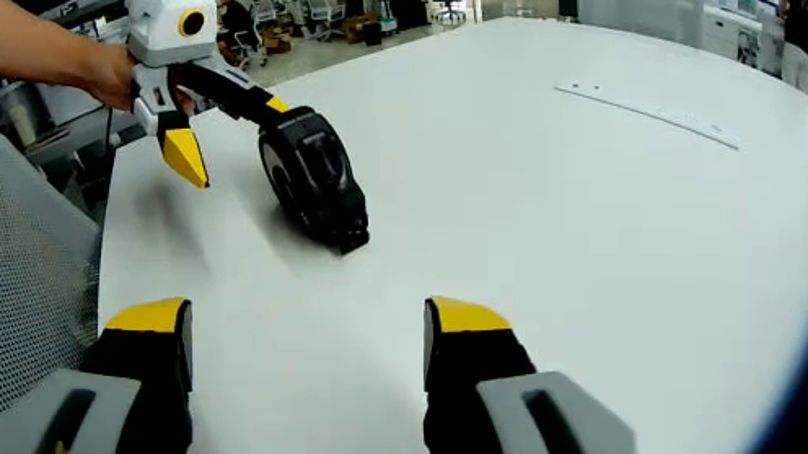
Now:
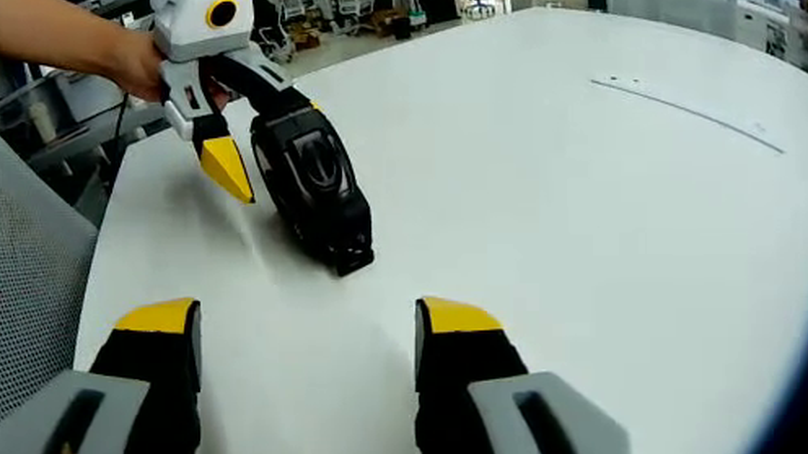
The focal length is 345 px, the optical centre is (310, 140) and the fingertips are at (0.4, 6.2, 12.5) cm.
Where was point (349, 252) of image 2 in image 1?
[349, 234]
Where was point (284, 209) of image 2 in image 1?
[289, 200]
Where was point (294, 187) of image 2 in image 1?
[303, 181]
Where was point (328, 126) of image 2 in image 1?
[329, 128]
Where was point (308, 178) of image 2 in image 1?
[317, 172]
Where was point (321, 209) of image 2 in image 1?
[325, 198]
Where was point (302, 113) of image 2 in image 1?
[307, 117]
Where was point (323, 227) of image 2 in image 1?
[327, 213]
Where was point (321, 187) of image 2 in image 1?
[328, 180]
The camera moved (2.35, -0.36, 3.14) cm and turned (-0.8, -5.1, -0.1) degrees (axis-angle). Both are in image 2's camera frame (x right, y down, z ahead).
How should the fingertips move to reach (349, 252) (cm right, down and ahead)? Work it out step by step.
Same point in image 1: (349, 234)
Lens distortion: small
With the camera's turn undone = (349, 234) rotated by (0.8, 5.1, 0.1) degrees = (380, 230)
Parallax in x = 380 − 349 = 31 px
Pixels from centre = 380 − 310 = 70 px
Depth = (focal length × move right − pixels from centre × move ahead) / parallax = (345 × 2.35 − 70 × 3.14) / 31 = (810.75 − 219.8) / 31 = 590.95 / 31 = 19.1 cm
Right of the camera ≈ 2.3 cm
Down from the camera ≈ 6.5 cm
Offset = (right, down, depth) − fingertips = (2.3, 6.5, 19.1) − (0.4, 6.2, 12.5) = (1.9, 0.3, 6.6) cm
If I closed now, would that point be between the fingertips? no
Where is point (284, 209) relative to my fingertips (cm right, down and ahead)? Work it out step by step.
Same point in image 1: (289, 200)
Lens distortion: small
With the camera's turn undone = (289, 200) rotated by (0.8, 5.1, 0.1) degrees = (320, 195)
Parallax in x = 320 − 284 = 36 px
Pixels from centre = 320 − 310 = 10 px
Depth = (focal length × move right − pixels from centre × move ahead) / parallax = (345 × 2.35 − 10 × 3.14) / 36 = (810.75 − 31.4) / 36 = 779.35 / 36 = 21.6 cm
Right of the camera = (x − centre x) × depth / focal length = (284 − 310) × 21.6 / 345 = -1.6 cm
Down from the camera = (y − centre y) × depth / focal length = (209 − 140) × 21.6 / 345 = 4.3 cm
Offset = (right, down, depth) − fingertips = (-1.6, 4.3, 21.6) − (0.4, 6.2, 12.5) = (-2.0, -1.9, 9.1) cm
If I closed now, would that point be between the fingertips? no
